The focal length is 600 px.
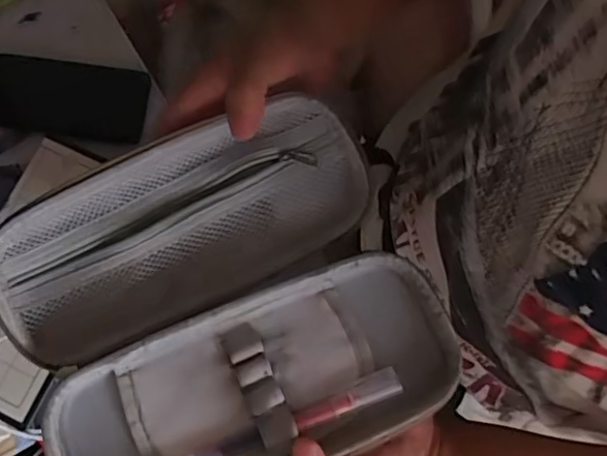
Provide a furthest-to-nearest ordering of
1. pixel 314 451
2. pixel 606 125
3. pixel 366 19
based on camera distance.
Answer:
pixel 366 19 > pixel 314 451 > pixel 606 125

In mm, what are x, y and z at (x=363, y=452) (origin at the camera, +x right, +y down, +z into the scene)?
(31, 119, 323)

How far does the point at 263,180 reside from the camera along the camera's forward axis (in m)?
0.37

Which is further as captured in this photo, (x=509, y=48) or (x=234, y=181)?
(x=234, y=181)

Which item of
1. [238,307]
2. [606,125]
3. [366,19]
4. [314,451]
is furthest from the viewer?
[366,19]

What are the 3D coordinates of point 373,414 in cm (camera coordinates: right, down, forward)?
(3.8, 10.2, 33.4)

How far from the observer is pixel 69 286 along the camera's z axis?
1.140 feet

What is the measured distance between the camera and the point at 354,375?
338 millimetres

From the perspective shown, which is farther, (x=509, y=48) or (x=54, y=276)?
(x=54, y=276)

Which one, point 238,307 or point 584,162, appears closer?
point 584,162

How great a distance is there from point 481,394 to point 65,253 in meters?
0.29

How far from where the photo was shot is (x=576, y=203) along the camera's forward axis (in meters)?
0.28

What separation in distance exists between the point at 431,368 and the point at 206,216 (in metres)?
0.16

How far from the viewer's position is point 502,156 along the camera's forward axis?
1.047ft

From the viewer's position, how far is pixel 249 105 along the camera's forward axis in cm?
32.5

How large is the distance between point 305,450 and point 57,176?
1.226 ft

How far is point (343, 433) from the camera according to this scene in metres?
0.33

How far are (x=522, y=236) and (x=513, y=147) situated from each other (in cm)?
4.6

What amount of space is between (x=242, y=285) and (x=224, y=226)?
0.127ft

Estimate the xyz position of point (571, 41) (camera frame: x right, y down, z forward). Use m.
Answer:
(0.110, -0.077, 0.259)

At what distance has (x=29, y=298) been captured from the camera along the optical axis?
34.0 cm

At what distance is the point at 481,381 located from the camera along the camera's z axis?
410 mm

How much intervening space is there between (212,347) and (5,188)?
0.36m
